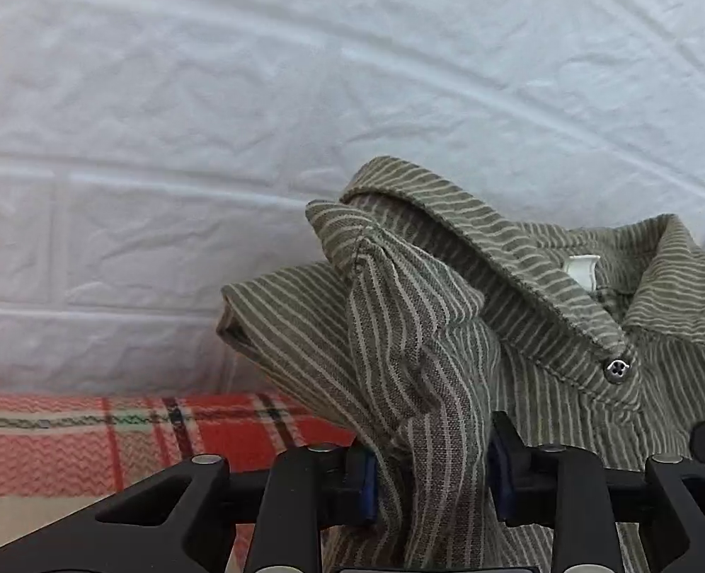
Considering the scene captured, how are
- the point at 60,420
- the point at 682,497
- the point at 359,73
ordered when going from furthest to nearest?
the point at 359,73 > the point at 60,420 > the point at 682,497

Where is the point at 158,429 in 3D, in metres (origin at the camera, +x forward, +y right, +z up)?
(0.215, -0.086, -0.061)

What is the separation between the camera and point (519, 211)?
1.055 ft

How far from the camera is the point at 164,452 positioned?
0.679ft

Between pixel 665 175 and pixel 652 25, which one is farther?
pixel 665 175

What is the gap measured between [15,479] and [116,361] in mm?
98

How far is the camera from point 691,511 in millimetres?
63

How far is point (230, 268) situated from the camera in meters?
0.276

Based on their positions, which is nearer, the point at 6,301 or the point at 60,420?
the point at 60,420

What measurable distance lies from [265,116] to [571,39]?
166mm

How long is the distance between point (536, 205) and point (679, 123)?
13.2 centimetres

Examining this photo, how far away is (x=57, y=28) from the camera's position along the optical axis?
0.168 m

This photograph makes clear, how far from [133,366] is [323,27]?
0.191 meters

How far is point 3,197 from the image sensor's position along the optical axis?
0.202 m

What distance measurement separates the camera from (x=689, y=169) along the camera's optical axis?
352 millimetres

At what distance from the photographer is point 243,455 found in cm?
22.1

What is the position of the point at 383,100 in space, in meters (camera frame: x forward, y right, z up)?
(0.241, 0.013, 0.089)

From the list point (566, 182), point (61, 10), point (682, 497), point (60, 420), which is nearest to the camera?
point (682, 497)

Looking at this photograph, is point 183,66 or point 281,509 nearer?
point 281,509

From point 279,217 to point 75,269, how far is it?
0.359ft

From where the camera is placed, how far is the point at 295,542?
2.75 inches

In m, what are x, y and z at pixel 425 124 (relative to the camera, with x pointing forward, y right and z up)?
(0.258, 0.035, 0.082)

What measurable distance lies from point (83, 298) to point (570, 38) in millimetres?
291
